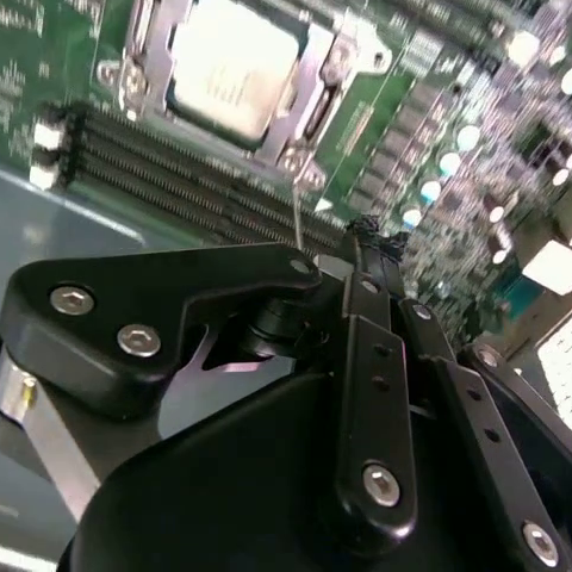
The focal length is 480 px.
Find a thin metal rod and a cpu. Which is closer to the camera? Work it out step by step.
Thin metal rod: pixel (297, 203), depth: about 21.7 cm
Cpu: pixel (228, 69), depth: about 17.8 cm
Depths: 17.8 < 21.7
Answer: cpu
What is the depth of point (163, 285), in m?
0.084
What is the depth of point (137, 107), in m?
0.194
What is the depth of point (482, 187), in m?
0.204
